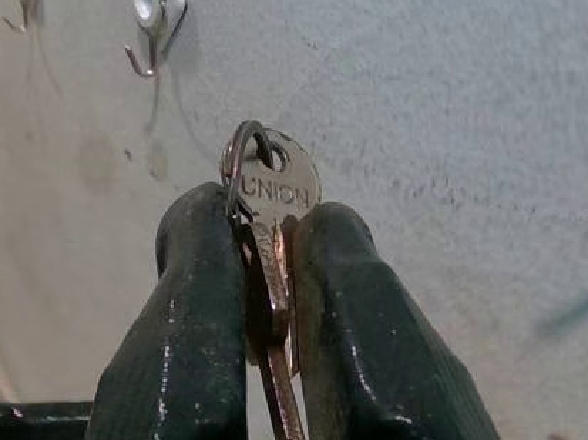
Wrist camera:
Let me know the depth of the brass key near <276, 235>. 9.6 centimeters
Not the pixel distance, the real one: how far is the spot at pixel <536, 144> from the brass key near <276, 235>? 9.8 centimeters
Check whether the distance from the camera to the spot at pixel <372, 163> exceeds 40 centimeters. no
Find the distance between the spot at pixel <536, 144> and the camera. 16.2 centimeters
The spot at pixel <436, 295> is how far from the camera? 20.2 centimeters
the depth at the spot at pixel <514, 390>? 18.9 centimeters
